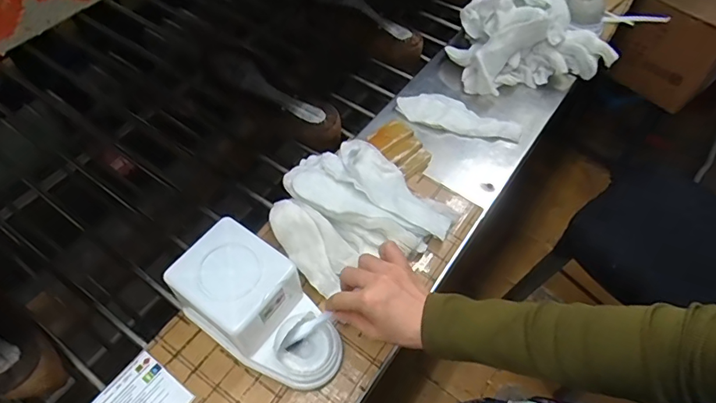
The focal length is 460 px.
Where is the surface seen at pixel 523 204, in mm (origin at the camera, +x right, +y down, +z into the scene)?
(622, 10, 1728)

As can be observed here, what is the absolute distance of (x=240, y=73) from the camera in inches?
30.79

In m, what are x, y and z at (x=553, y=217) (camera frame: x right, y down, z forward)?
(0.719, 0.059, 1.686)

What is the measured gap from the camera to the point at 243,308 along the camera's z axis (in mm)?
456

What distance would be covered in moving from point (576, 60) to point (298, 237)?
0.57 meters

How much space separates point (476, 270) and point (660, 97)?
76.8 cm

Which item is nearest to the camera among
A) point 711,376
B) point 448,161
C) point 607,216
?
point 711,376

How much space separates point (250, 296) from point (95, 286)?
614 mm

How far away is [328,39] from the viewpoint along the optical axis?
0.98m

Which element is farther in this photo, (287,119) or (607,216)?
(607,216)

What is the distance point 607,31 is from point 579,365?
79.5cm

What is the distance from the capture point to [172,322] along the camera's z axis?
55.4 centimetres

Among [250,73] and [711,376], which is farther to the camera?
[250,73]

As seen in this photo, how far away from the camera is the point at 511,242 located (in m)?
1.64

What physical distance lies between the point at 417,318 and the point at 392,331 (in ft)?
0.09

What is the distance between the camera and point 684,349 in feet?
1.10

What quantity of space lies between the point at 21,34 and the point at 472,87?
65.8cm

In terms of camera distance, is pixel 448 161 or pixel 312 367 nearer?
pixel 312 367

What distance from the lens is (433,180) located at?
0.68 metres

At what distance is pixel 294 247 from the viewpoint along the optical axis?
22.50 inches

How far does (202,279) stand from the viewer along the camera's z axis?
1.547 feet

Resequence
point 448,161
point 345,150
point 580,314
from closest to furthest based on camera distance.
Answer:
point 580,314 < point 345,150 < point 448,161

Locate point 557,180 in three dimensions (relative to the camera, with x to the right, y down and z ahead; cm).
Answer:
(76.4, -7.9, 175.0)
